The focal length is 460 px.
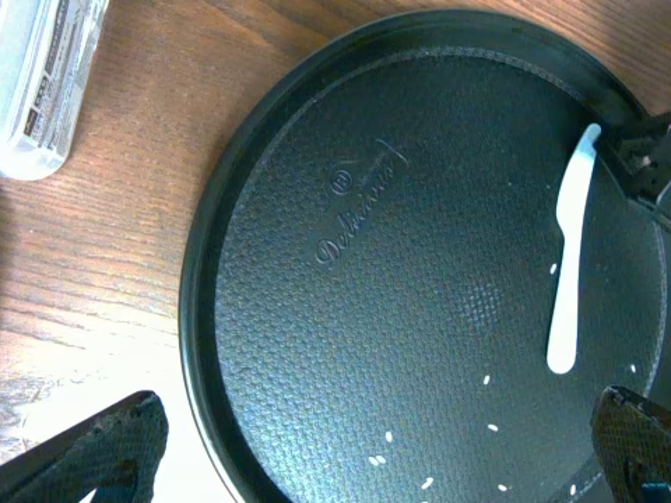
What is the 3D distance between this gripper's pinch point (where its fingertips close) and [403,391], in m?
0.182

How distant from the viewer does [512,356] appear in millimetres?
286

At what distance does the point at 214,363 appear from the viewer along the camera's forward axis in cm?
24.6

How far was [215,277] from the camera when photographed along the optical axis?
248 millimetres

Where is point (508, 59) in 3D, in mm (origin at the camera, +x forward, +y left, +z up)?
(283, -111, 124)

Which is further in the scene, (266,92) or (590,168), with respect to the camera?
(590,168)

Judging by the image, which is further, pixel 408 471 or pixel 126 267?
pixel 408 471

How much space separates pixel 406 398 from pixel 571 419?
126 mm

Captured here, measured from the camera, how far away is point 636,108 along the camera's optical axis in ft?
0.980

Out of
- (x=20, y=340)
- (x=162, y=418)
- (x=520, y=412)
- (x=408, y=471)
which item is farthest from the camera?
(x=520, y=412)

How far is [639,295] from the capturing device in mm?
312

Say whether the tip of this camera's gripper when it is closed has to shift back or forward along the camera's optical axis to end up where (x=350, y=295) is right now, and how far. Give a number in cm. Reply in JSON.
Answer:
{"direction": "forward", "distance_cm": 16.6}

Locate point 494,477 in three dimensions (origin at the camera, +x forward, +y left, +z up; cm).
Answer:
(28.0, -10.2, -14.5)

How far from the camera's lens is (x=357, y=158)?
26.2 centimetres

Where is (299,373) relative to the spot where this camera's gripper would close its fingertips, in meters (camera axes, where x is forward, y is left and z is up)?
(0.159, 0.028, -0.034)

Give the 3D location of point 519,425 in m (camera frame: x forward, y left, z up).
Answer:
(0.286, -0.120, -0.114)

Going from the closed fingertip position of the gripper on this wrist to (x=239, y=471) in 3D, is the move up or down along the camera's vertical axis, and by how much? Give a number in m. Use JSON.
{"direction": "down", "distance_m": 0.079}

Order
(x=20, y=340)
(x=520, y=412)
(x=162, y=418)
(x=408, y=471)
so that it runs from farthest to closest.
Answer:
(x=520, y=412), (x=408, y=471), (x=20, y=340), (x=162, y=418)

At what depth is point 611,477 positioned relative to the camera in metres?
0.085

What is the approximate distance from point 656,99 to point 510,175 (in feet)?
0.515

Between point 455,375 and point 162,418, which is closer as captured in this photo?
point 162,418

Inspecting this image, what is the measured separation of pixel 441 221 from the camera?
0.274m

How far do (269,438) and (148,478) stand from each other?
0.556 feet

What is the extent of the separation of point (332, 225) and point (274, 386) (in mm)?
95

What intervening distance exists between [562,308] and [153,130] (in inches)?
10.73

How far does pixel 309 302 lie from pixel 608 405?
0.183m

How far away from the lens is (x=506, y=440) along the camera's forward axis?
0.926 feet
